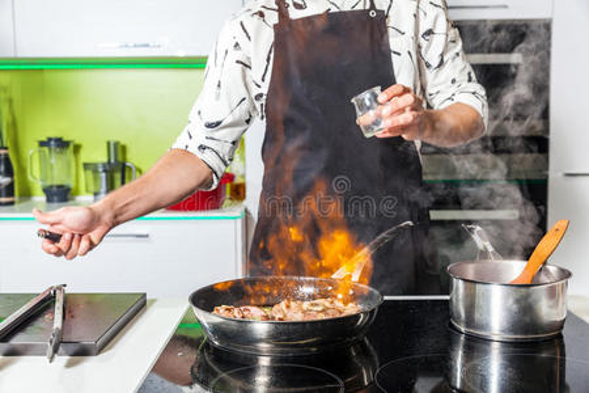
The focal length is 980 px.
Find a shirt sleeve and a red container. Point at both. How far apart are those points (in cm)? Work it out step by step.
Shirt sleeve: at (221, 105), depth ≈ 179.5 cm
Red container: at (206, 197), depth ≈ 250.4 cm
Gap in the image plane ≈ 19.3 cm
Depth gap = 250.4 − 179.5 = 70.9 cm
Total distance = √(gap in the image plane² + depth gap²) = √(19.3² + 70.9²) = 73.5 cm
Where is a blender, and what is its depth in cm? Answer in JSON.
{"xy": [54, 168], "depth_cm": 279.5}
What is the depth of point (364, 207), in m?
1.873
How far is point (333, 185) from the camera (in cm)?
189.0
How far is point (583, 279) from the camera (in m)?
2.582
